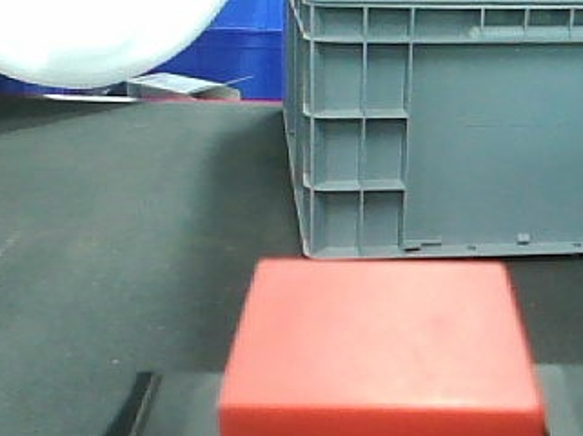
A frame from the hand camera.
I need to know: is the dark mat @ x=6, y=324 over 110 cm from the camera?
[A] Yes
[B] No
B

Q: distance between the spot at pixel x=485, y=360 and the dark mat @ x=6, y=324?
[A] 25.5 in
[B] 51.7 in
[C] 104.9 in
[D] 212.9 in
A

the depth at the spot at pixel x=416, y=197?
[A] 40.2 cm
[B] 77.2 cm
B

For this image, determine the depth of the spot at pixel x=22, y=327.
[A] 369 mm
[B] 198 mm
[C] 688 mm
C

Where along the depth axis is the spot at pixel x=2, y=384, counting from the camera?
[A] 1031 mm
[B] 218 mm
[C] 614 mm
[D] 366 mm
C

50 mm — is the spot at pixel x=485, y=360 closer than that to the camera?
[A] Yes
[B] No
B

